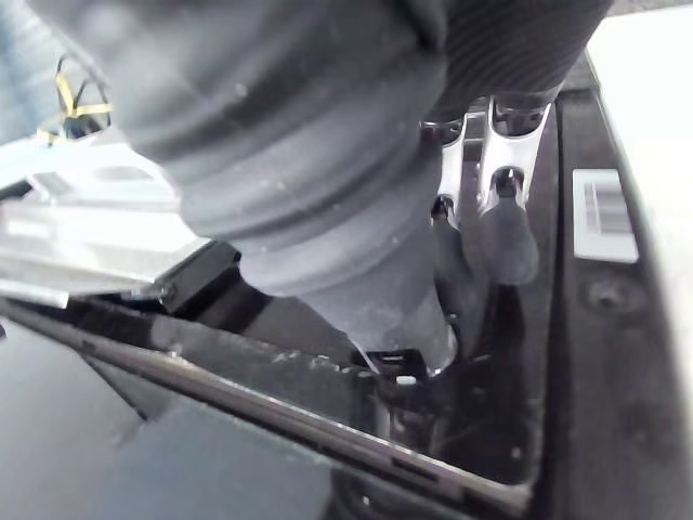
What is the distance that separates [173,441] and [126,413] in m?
0.023

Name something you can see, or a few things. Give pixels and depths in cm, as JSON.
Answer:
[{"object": "door", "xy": [607, 356], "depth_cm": 7.3}]

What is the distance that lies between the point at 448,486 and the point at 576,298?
2.29 inches

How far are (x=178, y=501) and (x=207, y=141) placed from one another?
83mm

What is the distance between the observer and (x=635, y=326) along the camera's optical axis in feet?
0.252

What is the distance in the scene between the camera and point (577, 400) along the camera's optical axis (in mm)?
68

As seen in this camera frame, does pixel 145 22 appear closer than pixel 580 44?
Yes

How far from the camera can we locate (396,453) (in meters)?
0.069

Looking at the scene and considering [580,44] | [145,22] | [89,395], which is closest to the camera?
[145,22]

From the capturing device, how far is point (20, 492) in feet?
0.394

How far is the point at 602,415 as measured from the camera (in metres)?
0.065

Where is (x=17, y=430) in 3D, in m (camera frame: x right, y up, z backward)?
(-0.106, -0.052, -0.106)

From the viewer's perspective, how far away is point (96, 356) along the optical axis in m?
0.116

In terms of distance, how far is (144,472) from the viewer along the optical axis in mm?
85

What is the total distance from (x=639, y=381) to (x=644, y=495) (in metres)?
0.023

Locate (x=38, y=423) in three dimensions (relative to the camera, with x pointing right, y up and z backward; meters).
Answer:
(-0.096, -0.048, -0.103)

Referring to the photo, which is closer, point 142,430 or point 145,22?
point 145,22

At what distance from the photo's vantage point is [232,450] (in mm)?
84
